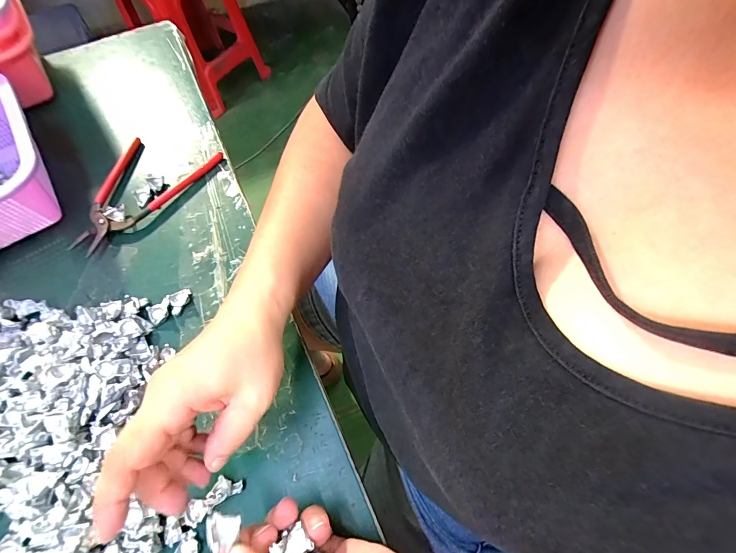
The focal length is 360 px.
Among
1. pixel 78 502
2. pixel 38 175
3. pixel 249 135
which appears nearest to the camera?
pixel 78 502

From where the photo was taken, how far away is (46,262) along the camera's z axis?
34.7 cm

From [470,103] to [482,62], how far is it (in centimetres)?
1.5

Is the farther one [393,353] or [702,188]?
[393,353]

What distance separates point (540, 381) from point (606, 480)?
0.036 meters

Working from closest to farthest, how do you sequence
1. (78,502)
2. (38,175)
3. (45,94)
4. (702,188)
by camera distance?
(702,188)
(78,502)
(38,175)
(45,94)

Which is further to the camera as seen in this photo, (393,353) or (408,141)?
(393,353)

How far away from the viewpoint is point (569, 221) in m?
0.142

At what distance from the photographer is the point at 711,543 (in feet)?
0.347

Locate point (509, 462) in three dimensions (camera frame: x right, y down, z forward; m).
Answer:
(0.057, 0.075, 0.145)

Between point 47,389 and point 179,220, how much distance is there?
0.177 metres

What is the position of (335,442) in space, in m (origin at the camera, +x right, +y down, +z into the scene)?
(-0.024, 0.124, 0.270)

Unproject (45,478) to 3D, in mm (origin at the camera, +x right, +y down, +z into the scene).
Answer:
(-209, 131, 234)

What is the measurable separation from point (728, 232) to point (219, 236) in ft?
1.167

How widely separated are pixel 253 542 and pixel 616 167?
0.248 m

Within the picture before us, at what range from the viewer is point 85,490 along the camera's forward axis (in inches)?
9.44

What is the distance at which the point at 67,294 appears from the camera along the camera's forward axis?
0.334 metres

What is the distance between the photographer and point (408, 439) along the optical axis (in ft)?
0.695

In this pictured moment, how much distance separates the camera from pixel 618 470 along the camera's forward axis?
0.394 feet

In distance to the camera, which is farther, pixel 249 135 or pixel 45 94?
pixel 249 135

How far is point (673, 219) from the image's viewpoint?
121mm

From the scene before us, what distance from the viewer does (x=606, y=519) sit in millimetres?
124

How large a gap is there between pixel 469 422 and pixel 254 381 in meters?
0.123
